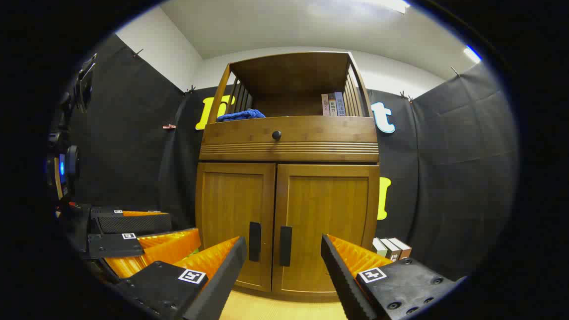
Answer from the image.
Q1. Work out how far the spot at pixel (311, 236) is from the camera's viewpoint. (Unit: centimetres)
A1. about 38.0 cm

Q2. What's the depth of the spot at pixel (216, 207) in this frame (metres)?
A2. about 0.450 m

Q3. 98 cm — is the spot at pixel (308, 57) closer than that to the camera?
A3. yep

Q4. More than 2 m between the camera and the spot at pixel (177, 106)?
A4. nope

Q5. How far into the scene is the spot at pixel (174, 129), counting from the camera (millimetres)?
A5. about 993 mm

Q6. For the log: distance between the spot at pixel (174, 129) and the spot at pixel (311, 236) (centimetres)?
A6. about 121.9 cm

